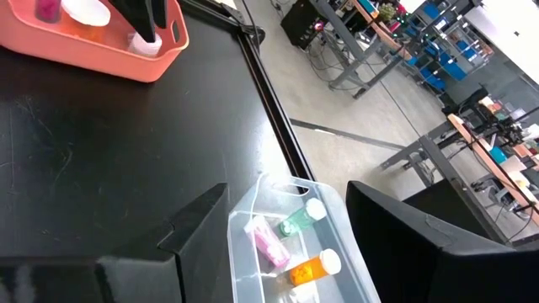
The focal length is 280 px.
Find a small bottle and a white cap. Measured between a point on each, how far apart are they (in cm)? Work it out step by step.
Small bottle: pixel (313, 213), depth ≈ 34.0 cm
White cap: pixel (330, 259), depth ≈ 31.0 cm
Offset in the image plane ≈ 4.8 cm
Depth offset = 34.0 - 31.0 = 3.0 cm
Total distance = √(offset in the image plane² + depth offset²) = √(4.8² + 3.0²) = 5.7 cm
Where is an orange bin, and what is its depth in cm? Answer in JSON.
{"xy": [36, 38], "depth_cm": 27.1}
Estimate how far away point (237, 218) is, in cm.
32.4
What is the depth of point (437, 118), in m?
4.741
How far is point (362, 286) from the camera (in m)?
0.330
